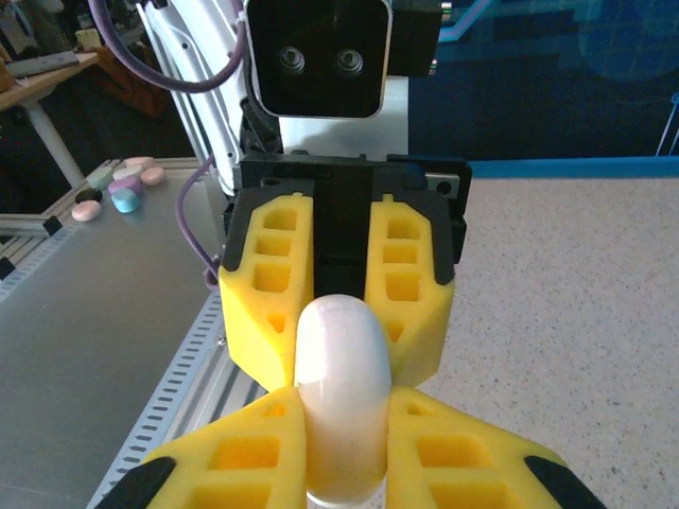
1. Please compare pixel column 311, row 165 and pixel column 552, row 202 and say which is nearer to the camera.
Checking pixel column 311, row 165 against pixel column 552, row 202, the one with less depth is pixel column 311, row 165.
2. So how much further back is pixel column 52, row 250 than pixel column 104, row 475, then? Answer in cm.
In this image, pixel column 52, row 250 is behind pixel column 104, row 475 by roughly 30.9 cm.
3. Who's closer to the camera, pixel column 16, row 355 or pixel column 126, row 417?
Of pixel column 126, row 417 and pixel column 16, row 355, the one nearer the lens is pixel column 126, row 417.
